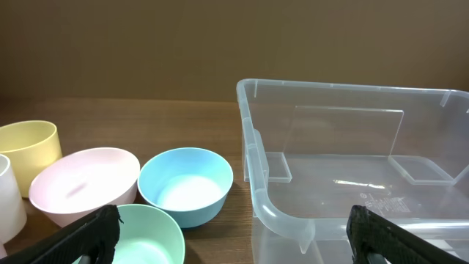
**I need the pink cup near x=89, y=180 at the white cup near x=12, y=206. Do I move it left or right in the picture?**
Left

**State whether the fingertips appear to the right or left of the blue bowl near x=186, y=175 in the image.**
Right

